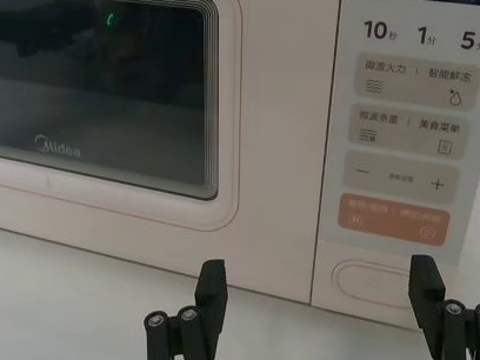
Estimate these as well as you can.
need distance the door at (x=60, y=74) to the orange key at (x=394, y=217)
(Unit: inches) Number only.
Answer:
8.6
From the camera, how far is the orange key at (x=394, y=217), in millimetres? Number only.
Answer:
254
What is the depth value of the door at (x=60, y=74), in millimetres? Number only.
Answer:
285
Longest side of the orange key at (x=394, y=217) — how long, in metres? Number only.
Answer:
0.059
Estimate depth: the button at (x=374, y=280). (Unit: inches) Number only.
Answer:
10.7
